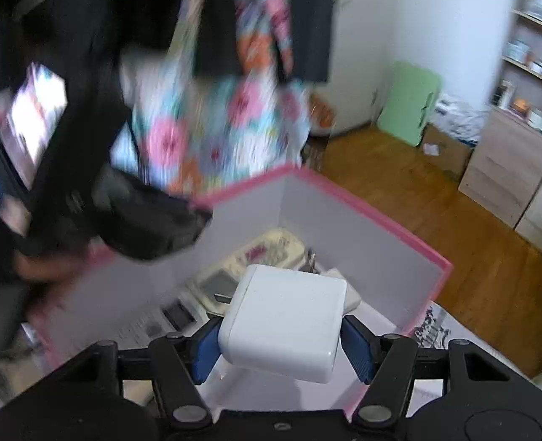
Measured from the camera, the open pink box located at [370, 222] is 29.4 centimetres away.
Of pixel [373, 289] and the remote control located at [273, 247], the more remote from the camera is the remote control located at [273, 247].
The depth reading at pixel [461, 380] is 5.8 centimetres.
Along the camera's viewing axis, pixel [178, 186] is 93.8 centimetres out.
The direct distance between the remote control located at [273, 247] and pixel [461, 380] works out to 31.9 centimetres.
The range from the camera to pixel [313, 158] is 156.4 centimetres.
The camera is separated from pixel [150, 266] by 27.0 centimetres.
